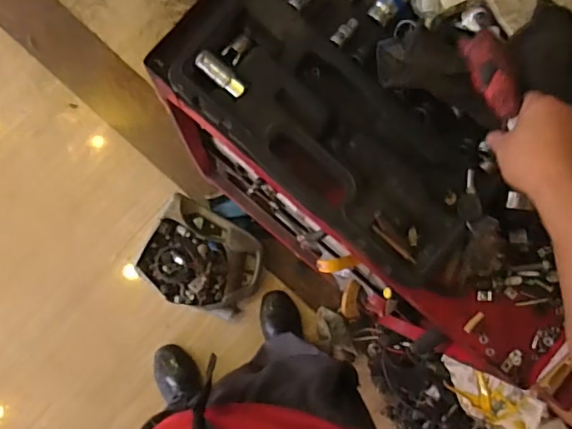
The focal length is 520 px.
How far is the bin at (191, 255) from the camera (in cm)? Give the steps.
Endpoints: (152, 231), (253, 295)
Real size ≈ 30.9 cm
Size in pixels = √((253 - 152)² + (295 - 231)²) = 120 px
Depth = focal length · real size / size in pixels = 520 · 30.9 / 120 = 133.9 cm
